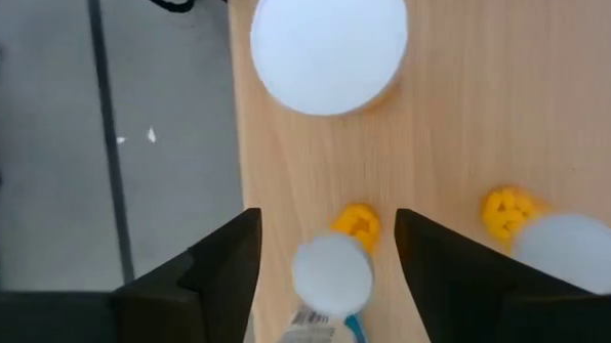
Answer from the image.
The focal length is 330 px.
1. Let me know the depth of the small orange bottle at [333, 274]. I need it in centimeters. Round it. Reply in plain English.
The small orange bottle at [333, 274] has a depth from the camera of 10cm.
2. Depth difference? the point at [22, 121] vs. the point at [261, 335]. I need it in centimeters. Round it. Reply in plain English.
The depth of the point at [22, 121] exceeds that of the point at [261, 335] by 137cm.
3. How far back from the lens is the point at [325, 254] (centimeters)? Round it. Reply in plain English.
The point at [325, 254] sits 10cm from the camera.
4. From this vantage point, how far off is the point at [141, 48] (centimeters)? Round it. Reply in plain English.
By my estimate, the point at [141, 48] is 130cm from the camera.
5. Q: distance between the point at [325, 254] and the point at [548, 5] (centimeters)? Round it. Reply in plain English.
From the point at [325, 254] to the point at [548, 5] it is 13cm.
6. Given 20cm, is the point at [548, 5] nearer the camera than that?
yes
